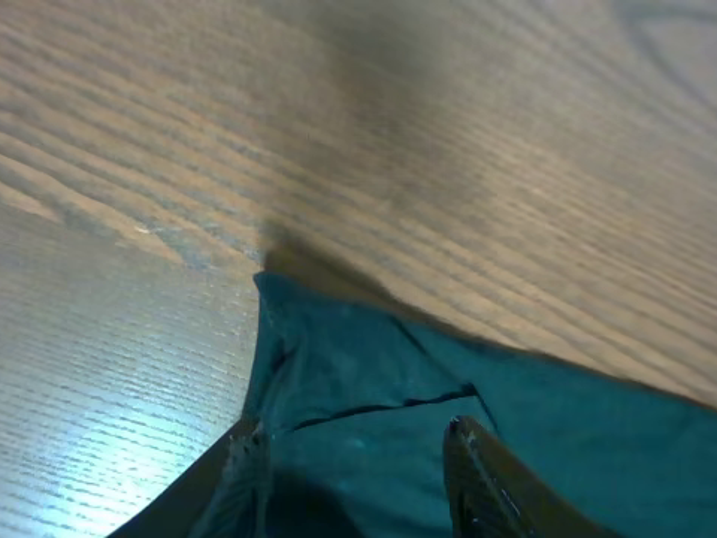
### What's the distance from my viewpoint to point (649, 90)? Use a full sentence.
From where the picture was taken, point (649, 90) is about 31.5 cm away.

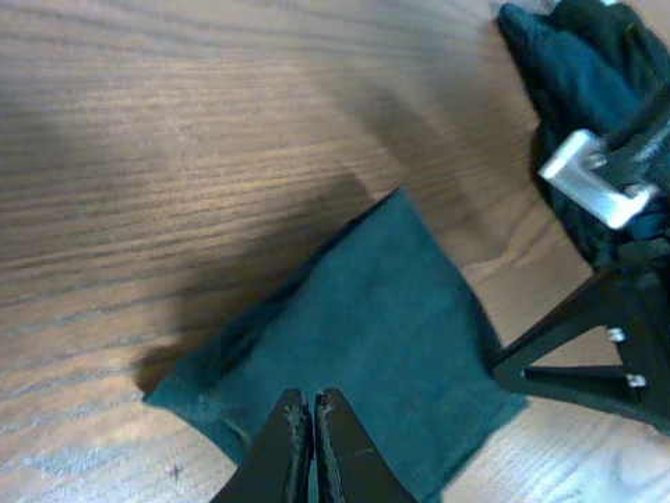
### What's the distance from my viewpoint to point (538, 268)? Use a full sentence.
From where the picture was taken, point (538, 268) is about 40.8 cm away.

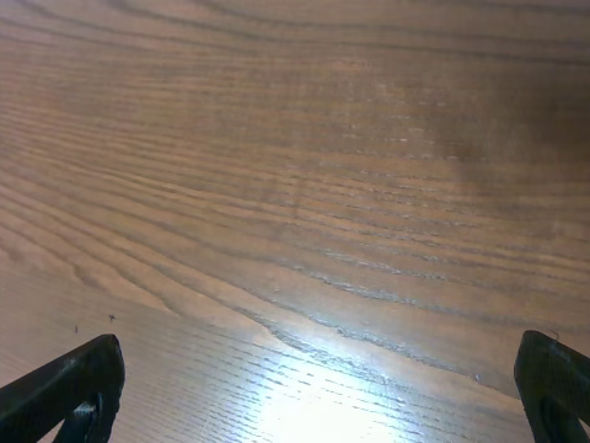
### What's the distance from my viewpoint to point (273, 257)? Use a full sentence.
From where the picture was taken, point (273, 257) is about 26.0 cm away.

